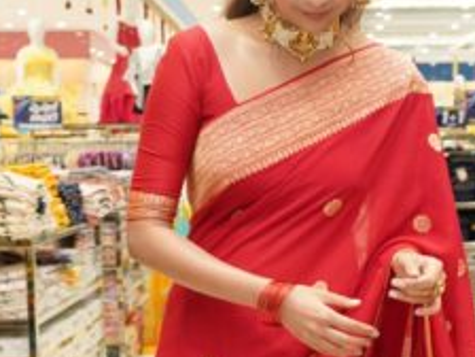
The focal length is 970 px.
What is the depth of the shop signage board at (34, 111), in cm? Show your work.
Edge pixels: (12, 113), (62, 113)
True size ≈ 32.0 cm
Apparent size = 62 − 12 = 50 px
Distance = focal length × true size / apparent size = 970 × 32.0 / 50 = 620.8 cm
